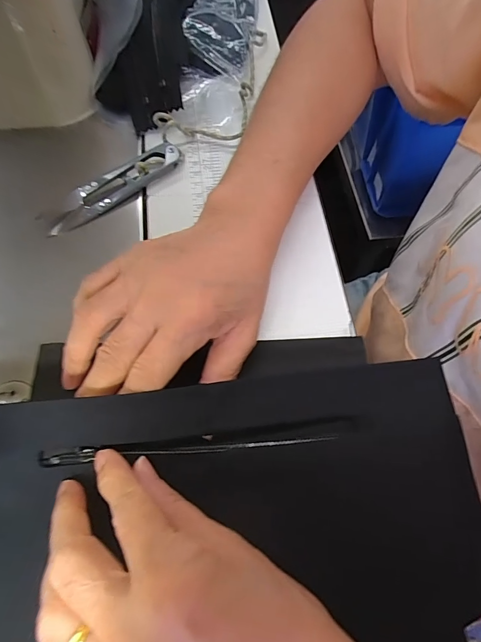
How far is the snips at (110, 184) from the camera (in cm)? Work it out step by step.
Edge pixels: (46, 225), (182, 153)
True size ≈ 10.5 cm
Size in pixels = √((182 − 46)² + (225 − 153)²) = 154 px
Focal length ≈ 380 px
Depth = focal length × true size ÷ size in pixels = 380 × 10.5 ÷ 154 = 25.9 cm
